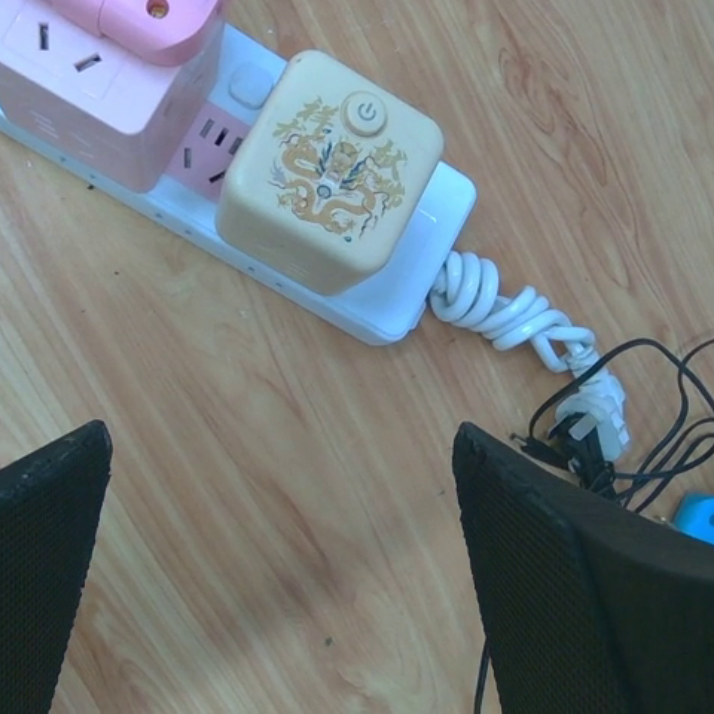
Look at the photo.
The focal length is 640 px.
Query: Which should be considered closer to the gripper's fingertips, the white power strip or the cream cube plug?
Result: the cream cube plug
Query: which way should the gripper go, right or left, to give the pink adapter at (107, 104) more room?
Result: right
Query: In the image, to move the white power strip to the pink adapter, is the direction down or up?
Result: up
